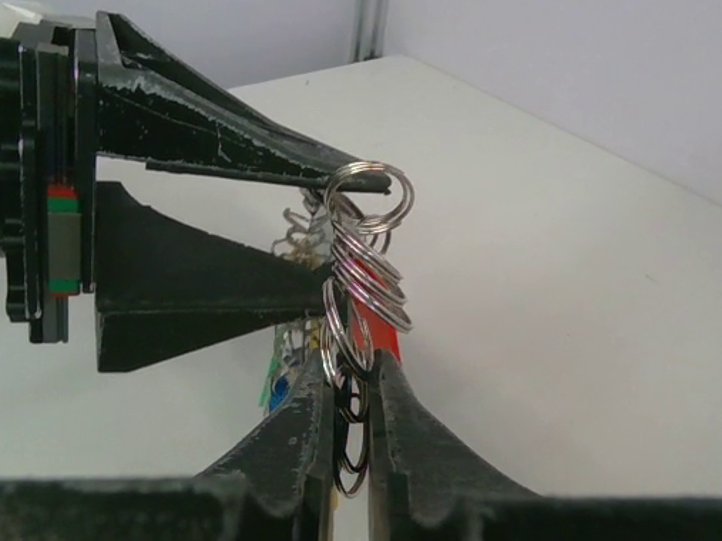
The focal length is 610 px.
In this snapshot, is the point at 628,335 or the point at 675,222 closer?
the point at 628,335

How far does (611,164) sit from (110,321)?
0.57 meters

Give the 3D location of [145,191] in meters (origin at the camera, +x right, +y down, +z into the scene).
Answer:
(-0.171, -0.062, 0.487)

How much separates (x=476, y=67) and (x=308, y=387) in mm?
687

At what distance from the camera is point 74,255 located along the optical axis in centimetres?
15.8

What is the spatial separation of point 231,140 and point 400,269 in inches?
11.69

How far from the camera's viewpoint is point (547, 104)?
678 mm

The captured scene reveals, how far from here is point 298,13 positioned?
742 mm

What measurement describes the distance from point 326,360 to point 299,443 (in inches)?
1.74

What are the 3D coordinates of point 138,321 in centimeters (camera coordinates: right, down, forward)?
(-6.2, 1.4, 17.0)

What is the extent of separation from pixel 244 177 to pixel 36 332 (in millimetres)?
73

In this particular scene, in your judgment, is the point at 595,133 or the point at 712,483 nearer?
the point at 712,483

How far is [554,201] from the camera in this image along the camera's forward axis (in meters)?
0.55

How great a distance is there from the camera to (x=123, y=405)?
1.062ft

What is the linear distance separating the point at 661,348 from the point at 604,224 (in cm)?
15.2

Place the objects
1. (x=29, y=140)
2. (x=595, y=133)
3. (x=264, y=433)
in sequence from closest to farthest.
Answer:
1. (x=264, y=433)
2. (x=29, y=140)
3. (x=595, y=133)

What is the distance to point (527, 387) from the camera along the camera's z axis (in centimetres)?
36.9

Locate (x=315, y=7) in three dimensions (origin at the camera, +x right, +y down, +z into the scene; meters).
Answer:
(-0.056, -0.321, 0.757)

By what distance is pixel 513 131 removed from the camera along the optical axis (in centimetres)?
65.9

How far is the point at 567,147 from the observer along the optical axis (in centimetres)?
64.4

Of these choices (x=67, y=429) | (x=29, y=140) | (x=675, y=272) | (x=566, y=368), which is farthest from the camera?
(x=675, y=272)

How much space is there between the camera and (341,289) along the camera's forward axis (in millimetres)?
153

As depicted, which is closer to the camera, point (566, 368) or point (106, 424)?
point (106, 424)
